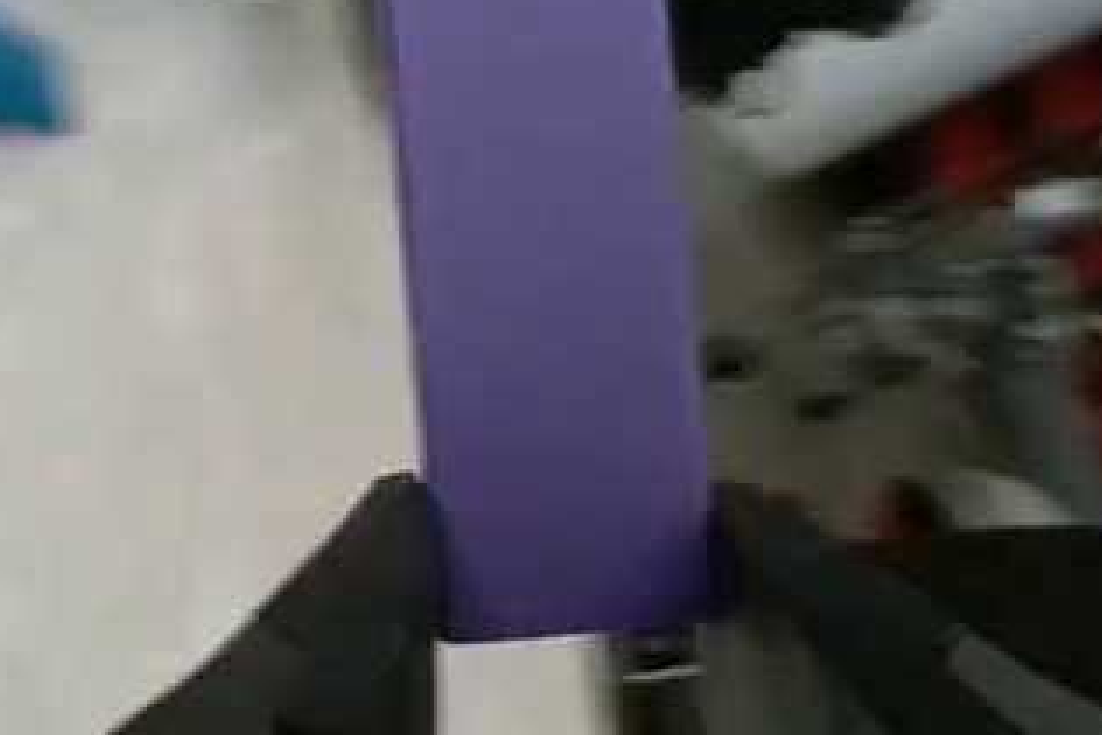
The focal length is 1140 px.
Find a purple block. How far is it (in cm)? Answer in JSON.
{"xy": [523, 8], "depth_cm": 10.4}
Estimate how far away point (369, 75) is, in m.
0.499
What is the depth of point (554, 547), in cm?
10.1
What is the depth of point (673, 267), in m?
0.103
